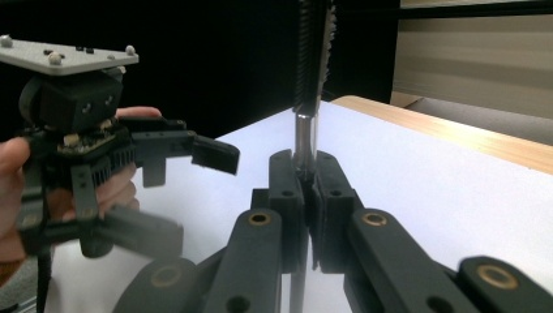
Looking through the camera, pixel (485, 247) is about 24.3 cm away.
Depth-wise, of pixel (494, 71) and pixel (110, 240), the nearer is pixel (110, 240).
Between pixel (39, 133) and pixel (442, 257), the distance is 31.6 cm.
